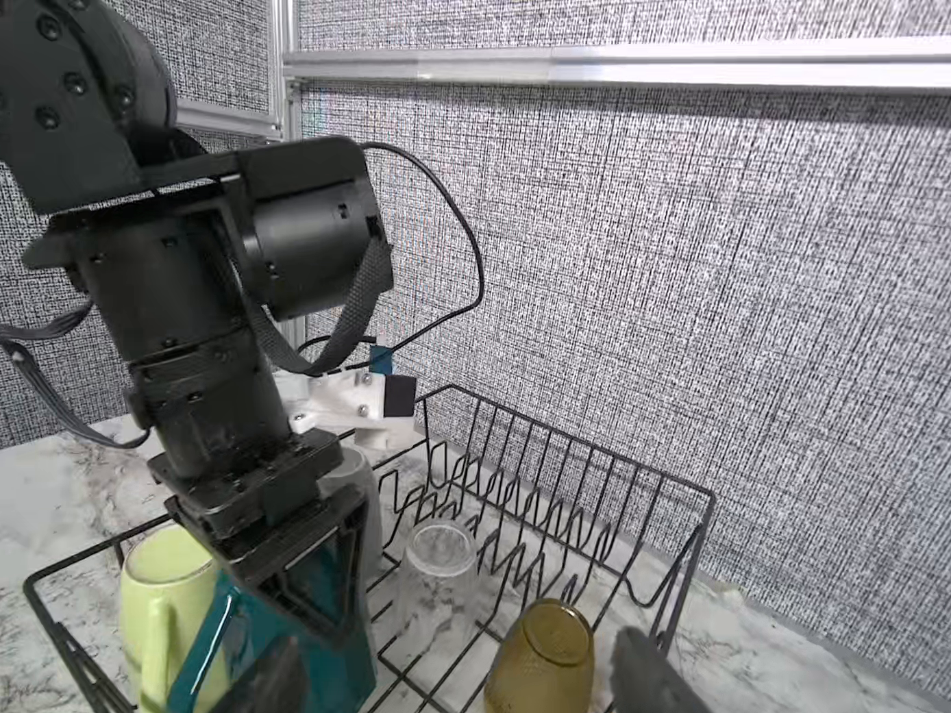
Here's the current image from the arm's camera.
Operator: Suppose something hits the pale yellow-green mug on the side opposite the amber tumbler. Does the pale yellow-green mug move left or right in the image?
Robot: Right
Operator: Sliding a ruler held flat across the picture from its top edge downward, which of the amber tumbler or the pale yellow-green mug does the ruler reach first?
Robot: The pale yellow-green mug
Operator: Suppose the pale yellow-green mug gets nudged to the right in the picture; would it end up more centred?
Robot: Yes
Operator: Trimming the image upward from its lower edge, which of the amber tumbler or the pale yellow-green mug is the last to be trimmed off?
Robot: The pale yellow-green mug
